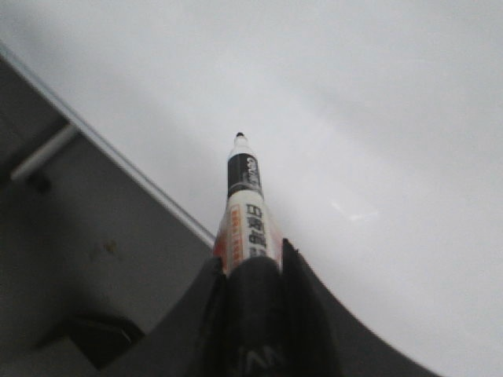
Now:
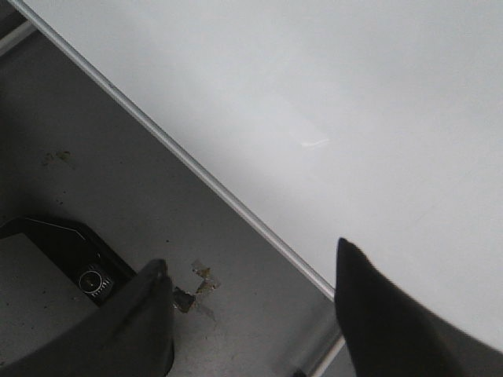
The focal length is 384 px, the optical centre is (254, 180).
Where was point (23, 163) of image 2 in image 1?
[72, 259]
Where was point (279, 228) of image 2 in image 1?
hidden
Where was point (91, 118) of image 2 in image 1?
[137, 209]
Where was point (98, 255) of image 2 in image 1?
hidden
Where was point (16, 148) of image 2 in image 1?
[67, 244]
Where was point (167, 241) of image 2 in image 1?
hidden
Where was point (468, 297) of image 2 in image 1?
out of view
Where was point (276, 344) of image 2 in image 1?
out of view
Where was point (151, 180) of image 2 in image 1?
[196, 268]
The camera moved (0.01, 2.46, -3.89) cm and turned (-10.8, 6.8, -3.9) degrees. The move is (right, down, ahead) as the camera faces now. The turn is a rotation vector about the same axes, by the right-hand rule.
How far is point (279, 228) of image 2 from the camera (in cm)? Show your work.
Match in image 1: hidden, so can't triangulate
Depth by eye ~ 44.8 cm
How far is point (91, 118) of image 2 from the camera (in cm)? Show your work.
Match in image 1: (137, 209)
Lens distortion: small
With the camera's turn undone = (137, 209) rotated by (10.8, -6.8, 3.9) degrees = (85, 126)
Disparity in y = 126 - 118 = 8 px, too small to triangulate
Depth by eye ~ 101.9 cm
